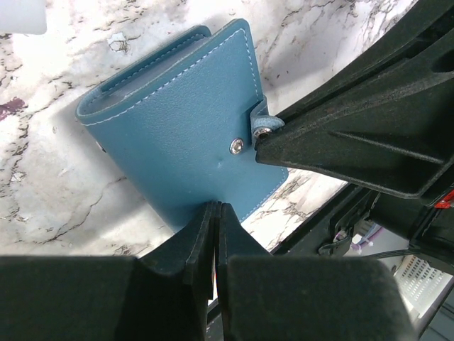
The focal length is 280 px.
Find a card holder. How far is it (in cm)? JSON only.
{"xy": [169, 117], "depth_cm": 10.8}
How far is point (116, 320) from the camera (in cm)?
2.9
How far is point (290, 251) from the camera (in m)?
0.304
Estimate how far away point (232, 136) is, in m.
0.134
